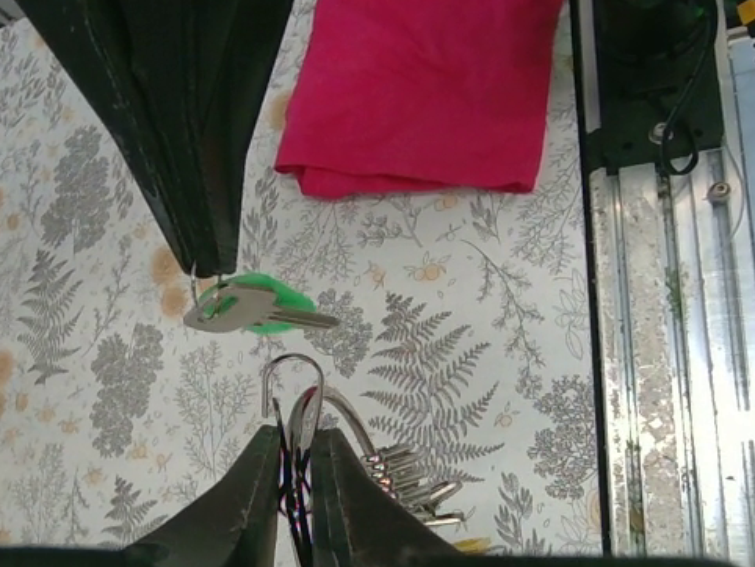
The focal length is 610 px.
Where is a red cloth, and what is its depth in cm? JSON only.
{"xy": [420, 96], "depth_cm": 47.5}
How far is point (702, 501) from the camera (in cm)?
35.8
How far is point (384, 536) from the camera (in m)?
0.08
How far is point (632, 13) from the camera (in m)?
0.38
